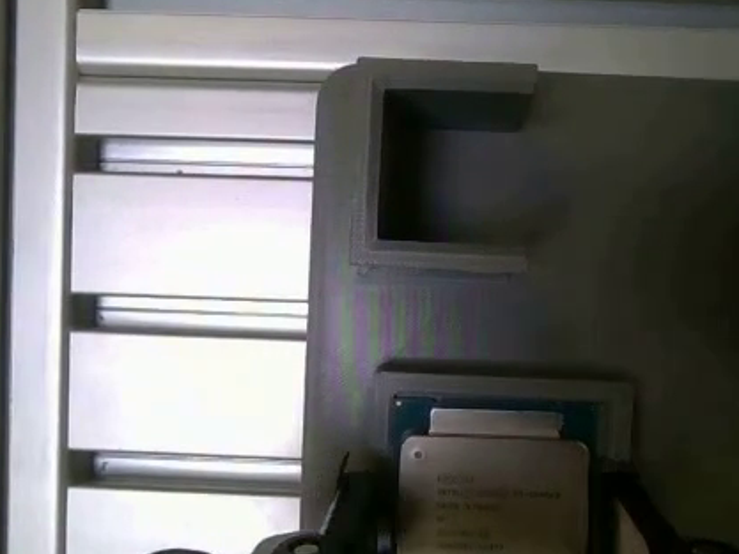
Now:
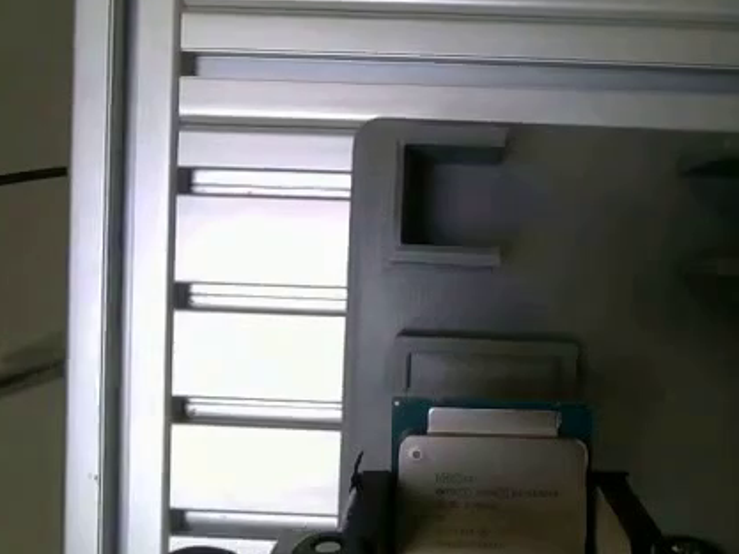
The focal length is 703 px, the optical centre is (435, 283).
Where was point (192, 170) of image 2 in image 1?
[100, 141]
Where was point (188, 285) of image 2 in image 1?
[96, 298]
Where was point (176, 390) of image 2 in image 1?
[74, 441]
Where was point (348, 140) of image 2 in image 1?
[310, 98]
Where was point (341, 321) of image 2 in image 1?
[300, 347]
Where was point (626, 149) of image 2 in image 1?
[697, 110]
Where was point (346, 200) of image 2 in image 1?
[308, 181]
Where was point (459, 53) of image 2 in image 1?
out of view
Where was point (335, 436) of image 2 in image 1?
[290, 500]
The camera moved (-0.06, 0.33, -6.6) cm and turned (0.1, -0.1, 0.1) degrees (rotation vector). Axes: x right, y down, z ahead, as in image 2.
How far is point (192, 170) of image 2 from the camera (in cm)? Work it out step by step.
Same point in image 1: (100, 141)
Lens distortion: small
Corrected for the turn = (100, 141) rotated by (-0.1, 0.1, -0.1) degrees = (101, 143)
Disparity in x = 101 - 192 = -91 px
Pixels from centre = 101 - 435 = -334 px
Depth = (focal length * move right - pixels from centre * move ahead) / disparity = (703 * (-0.06) - (-334) * (-6.6)) / (-91) = (-42.18 - 2204.4) / (-91) = -2246.58 / (-91) = 24.7 cm
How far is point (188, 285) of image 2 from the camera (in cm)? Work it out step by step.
Same point in image 1: (96, 298)
Lens distortion: small
Corrected for the turn = (96, 298) rotated by (-0.1, 0.1, -0.1) degrees = (98, 300)
Disparity in x = 98 - 188 = -90 px
Pixels from centre = 98 - 435 = -337 px
Depth = (focal length * move right - pixels from centre * move ahead) / disparity = (703 * (-0.06) - (-337) * (-6.6)) / (-90) = (-42.18 - 2224.2) / (-90) = -2266.38 / (-90) = 25.2 cm
